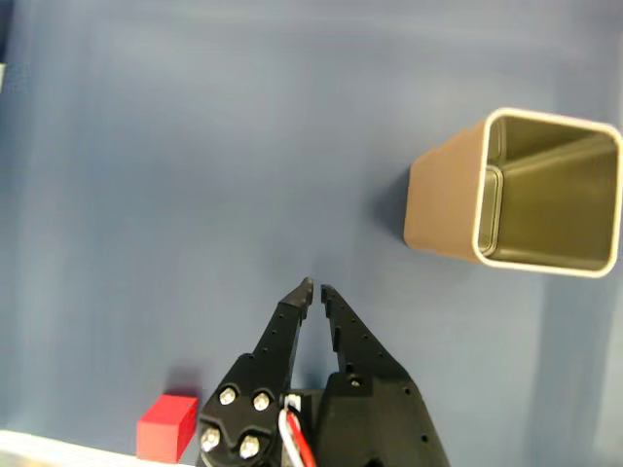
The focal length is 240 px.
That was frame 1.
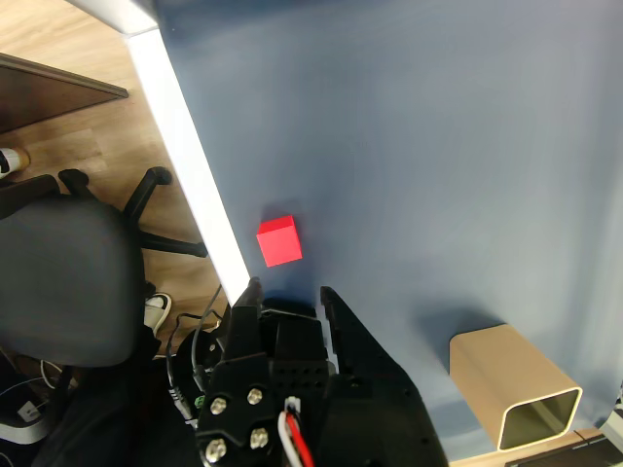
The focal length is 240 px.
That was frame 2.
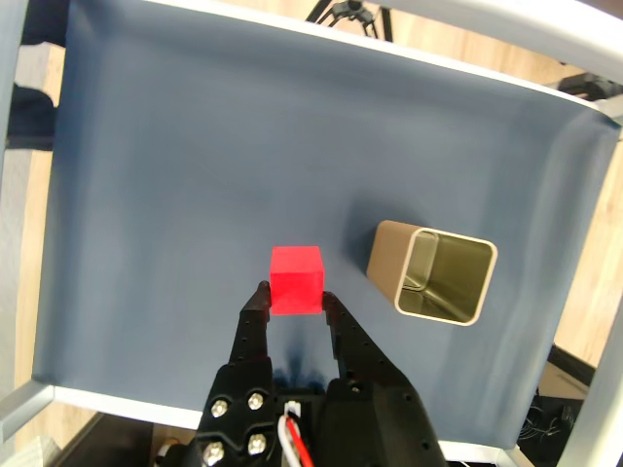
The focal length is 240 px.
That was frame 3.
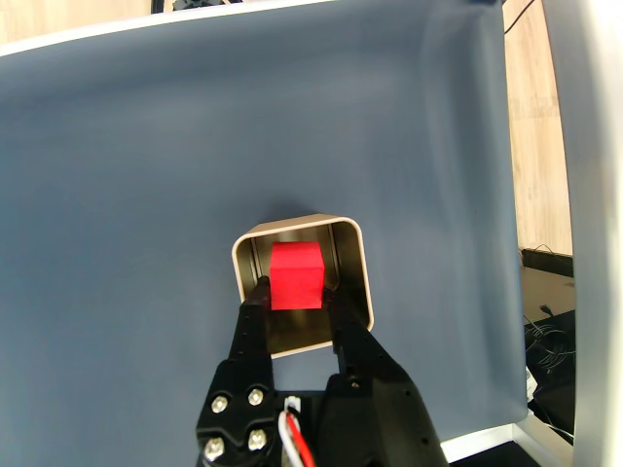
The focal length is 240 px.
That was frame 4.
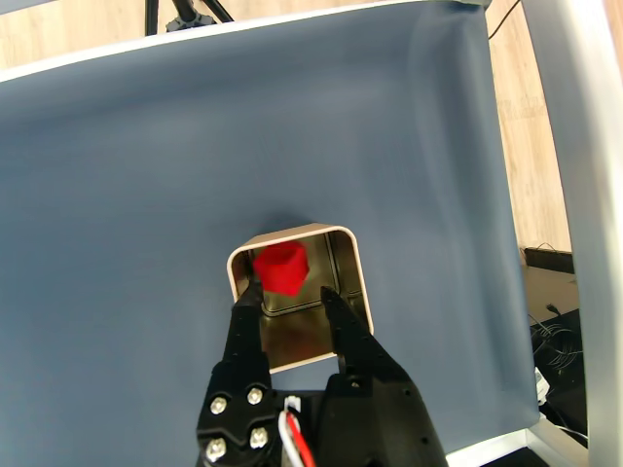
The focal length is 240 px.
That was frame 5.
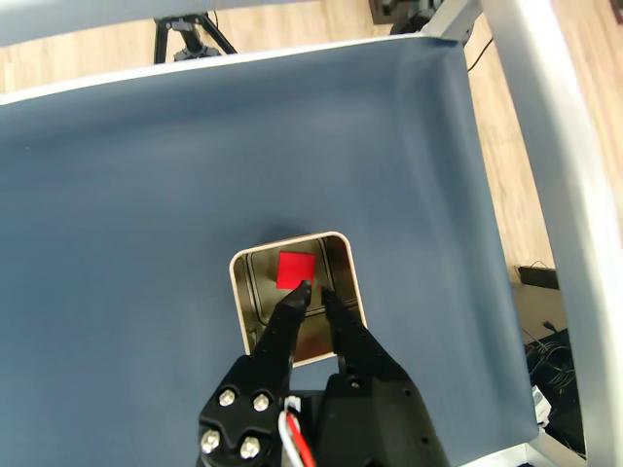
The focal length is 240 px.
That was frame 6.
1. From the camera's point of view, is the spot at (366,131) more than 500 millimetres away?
nope
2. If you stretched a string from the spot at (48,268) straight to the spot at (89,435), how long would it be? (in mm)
about 142 millimetres
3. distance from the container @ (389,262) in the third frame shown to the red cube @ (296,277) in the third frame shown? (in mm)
about 120 millimetres
